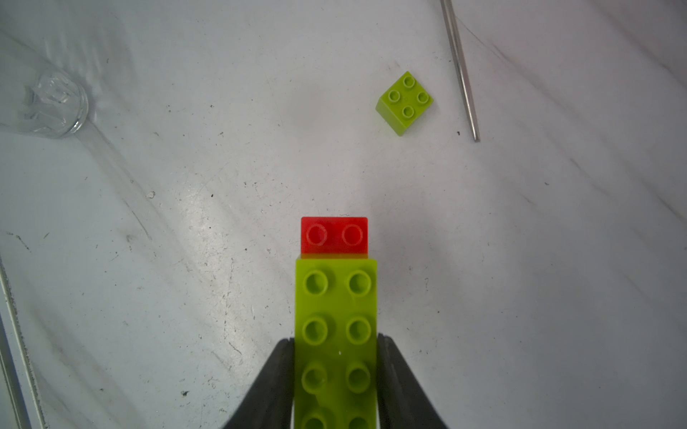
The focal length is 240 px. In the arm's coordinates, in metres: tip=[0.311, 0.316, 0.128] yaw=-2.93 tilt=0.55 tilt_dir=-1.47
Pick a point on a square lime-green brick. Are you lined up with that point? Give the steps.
Square lime-green brick: at (335, 367)
Going straight down, the gripper lands at: (335, 351)
Offset right in the picture ≈ -0.001 m
Offset up in the picture ≈ 0.000 m
Picture right, in the arm's axes = (cos(yaw), sin(yaw)) = (cos(-2.93), sin(-2.93)) = (-0.978, -0.210)
Picture up, in the arm's axes = (-sin(yaw), cos(yaw)) = (0.210, -0.978)
Move = offset right * picture right + offset up * picture up = -0.001 * (-0.978, -0.210) + 0.000 * (0.210, -0.978) = (0.001, 0.000) m
Target = tip + move = (0.311, 0.316) + (0.001, 0.000) = (0.312, 0.316) m
Length of the move = sqrt(0.001^2 + 0.000^2) = 0.001 m
Lined up (within 0.02 m)? 0.001 < 0.02, so yes
